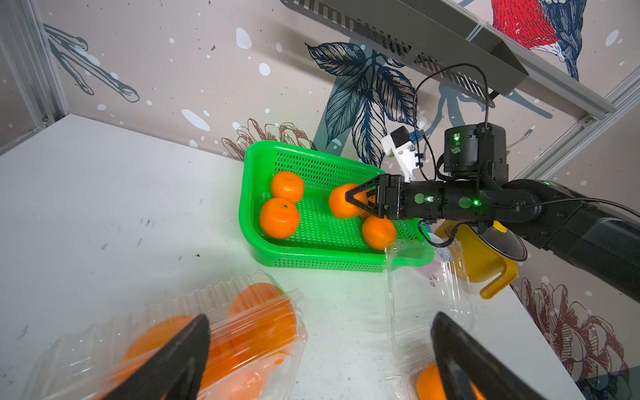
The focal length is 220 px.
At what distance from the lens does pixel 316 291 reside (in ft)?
1.310

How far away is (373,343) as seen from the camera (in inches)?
14.66

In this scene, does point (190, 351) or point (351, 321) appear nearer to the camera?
point (190, 351)

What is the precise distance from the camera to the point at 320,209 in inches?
21.32

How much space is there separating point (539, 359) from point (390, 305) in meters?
0.364

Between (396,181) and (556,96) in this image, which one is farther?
(556,96)

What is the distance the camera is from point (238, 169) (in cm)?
53.4

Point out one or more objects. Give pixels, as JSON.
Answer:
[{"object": "closed clear plastic clamshell container", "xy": [222, 304]}]

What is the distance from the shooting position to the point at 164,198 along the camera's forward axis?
0.410m

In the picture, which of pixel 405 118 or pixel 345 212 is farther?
pixel 405 118

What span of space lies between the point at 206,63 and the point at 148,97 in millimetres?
151

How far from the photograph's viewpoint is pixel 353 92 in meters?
0.524

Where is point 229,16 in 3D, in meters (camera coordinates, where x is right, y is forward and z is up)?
(-0.165, 0.416, 0.311)

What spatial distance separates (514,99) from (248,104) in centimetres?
64.9

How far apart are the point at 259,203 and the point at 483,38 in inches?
20.63

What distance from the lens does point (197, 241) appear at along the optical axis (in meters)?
0.379

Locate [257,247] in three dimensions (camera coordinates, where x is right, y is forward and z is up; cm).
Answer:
(-8.3, 30.6, -6.6)

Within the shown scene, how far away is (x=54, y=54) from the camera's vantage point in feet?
1.390
